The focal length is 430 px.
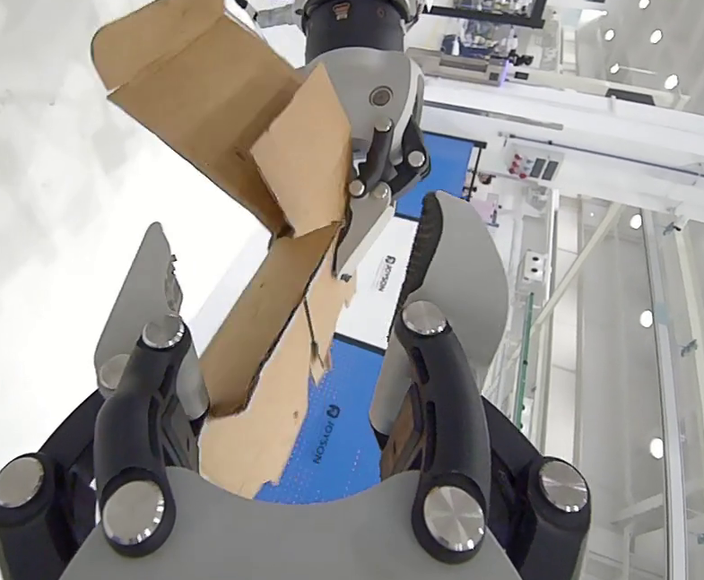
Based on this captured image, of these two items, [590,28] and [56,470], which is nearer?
[56,470]

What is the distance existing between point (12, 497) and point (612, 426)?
5.56m

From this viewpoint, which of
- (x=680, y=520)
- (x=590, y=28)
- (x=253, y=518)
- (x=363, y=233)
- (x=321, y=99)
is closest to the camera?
(x=253, y=518)

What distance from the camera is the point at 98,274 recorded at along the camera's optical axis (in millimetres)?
401

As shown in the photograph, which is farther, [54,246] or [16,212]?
[54,246]

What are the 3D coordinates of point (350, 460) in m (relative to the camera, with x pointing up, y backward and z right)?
(-1.049, -2.846, -0.048)

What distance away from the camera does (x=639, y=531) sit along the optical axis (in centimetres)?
432.9

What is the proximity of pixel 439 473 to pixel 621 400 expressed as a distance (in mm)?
5602

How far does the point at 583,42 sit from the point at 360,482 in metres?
5.60

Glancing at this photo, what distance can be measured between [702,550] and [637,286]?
248.7cm

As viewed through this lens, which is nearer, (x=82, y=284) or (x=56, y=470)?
(x=56, y=470)

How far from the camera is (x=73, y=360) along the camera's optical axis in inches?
16.22

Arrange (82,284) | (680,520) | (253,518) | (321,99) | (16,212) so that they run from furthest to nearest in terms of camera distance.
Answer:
1. (680,520)
2. (82,284)
3. (16,212)
4. (321,99)
5. (253,518)

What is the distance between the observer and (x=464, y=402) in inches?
3.09

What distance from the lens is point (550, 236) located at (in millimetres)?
4970

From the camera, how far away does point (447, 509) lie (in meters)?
0.07

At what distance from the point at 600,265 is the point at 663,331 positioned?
129.1 centimetres

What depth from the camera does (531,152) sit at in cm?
345.6

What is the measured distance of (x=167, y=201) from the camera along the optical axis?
1.512 feet

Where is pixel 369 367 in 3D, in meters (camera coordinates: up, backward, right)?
(-0.539, -3.110, 0.079)

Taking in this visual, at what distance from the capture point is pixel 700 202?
114.32 inches

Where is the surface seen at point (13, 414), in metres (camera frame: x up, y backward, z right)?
(-0.110, -0.363, -0.296)

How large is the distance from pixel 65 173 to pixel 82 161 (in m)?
0.02
